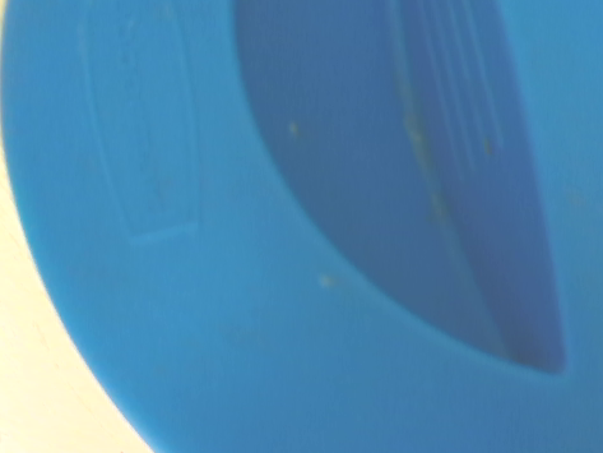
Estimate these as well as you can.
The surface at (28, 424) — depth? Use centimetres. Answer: The z-distance from the camera to the surface at (28, 424) is 47.0 centimeters.
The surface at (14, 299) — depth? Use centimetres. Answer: The z-distance from the camera to the surface at (14, 299) is 39.9 centimeters.
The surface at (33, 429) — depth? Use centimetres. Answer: The z-distance from the camera to the surface at (33, 429) is 47.4 centimeters.
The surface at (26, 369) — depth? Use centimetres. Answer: The z-distance from the camera to the surface at (26, 369) is 43.6 centimeters.
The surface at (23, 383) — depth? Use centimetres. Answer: The z-distance from the camera to the surface at (23, 383) is 44.3 centimeters.
